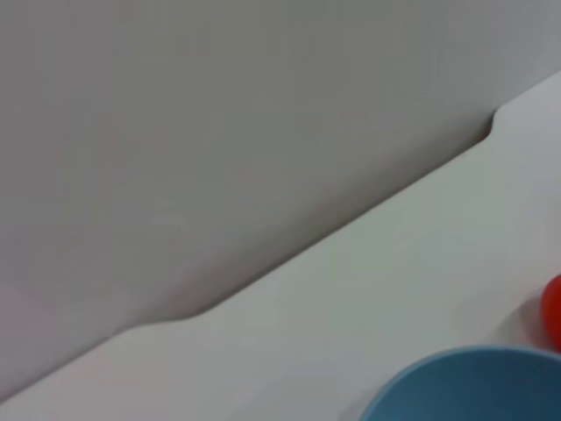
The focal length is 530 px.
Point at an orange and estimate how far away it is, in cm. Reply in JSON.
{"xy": [554, 312], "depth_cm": 33.0}
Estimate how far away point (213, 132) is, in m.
0.331
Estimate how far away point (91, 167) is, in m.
0.293
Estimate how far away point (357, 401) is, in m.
0.317
